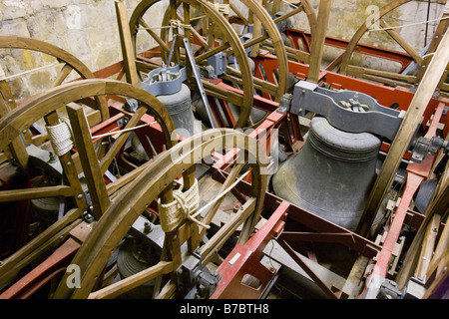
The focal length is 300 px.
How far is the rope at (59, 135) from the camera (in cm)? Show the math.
Endpoints: (58, 119), (68, 152)
Real size: about 18.2 cm
Apparent size = sqrt((68 - 58)^2 + (152 - 119)^2) = 34 px
Distance from the camera = focal length * real size / apparent size = 300 * 18.2 / 34 = 160.6 cm
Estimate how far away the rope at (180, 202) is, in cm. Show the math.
Endpoints: (195, 179), (208, 228)
Real size: about 19.4 cm
Apparent size = sqrt((208 - 195)^2 + (228 - 179)^2) = 51 px
Distance from the camera = focal length * real size / apparent size = 300 * 19.4 / 51 = 114.1 cm
